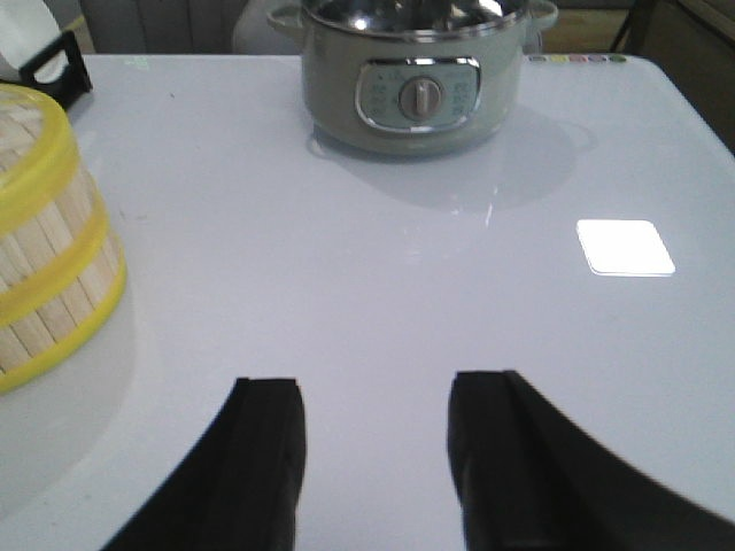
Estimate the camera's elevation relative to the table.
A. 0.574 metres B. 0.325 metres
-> B.
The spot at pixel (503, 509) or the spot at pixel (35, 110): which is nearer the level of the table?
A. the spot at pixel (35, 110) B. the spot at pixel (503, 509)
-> A.
